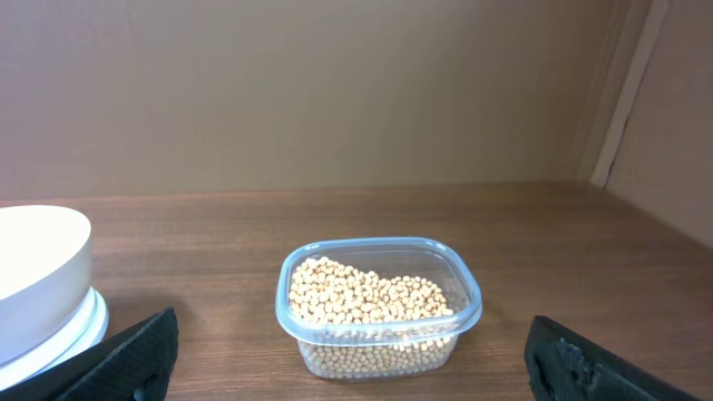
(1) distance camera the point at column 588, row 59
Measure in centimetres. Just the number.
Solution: 59.1
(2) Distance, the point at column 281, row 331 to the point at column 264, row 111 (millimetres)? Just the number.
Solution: 358
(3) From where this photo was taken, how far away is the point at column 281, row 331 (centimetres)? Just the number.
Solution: 33.9
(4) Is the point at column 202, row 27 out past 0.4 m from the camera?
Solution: Yep
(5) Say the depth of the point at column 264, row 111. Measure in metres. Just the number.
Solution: 0.571
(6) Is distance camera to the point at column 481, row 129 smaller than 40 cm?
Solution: Nope
